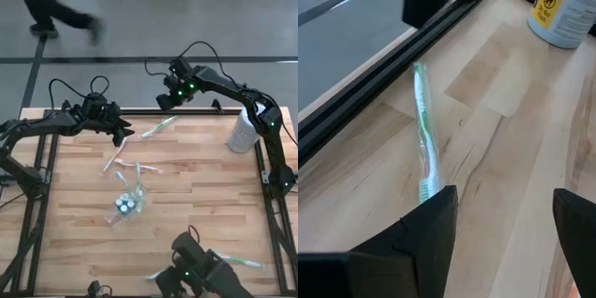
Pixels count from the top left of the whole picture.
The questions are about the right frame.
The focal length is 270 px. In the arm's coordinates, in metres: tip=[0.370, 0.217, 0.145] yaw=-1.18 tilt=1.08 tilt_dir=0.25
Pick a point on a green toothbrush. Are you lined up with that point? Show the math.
Green toothbrush: pixel (426, 139)
Where the gripper would land if it went straight down: (452, 283)
Error right in the picture: about -0.039 m
Error up in the picture: about 0.119 m
Picture right, in the arm's axes = (cos(yaw), sin(yaw)) = (cos(-1.18), sin(-1.18)) = (0.381, -0.925)
Picture up, in the arm's axes = (-sin(yaw), cos(yaw)) = (0.925, 0.381)
Move = error right * picture right + error up * picture up = -0.039 * (0.381, -0.925) + 0.119 * (0.925, 0.381) = (0.095, 0.081) m
Goal = tip + move = (0.370, 0.217) + (0.095, 0.081) = (0.465, 0.298) m
Distance to move = sqrt(0.095^2 + 0.081^2) = 0.125 m
Lined up (within 0.02 m)? 0.125 >= 0.02, so no
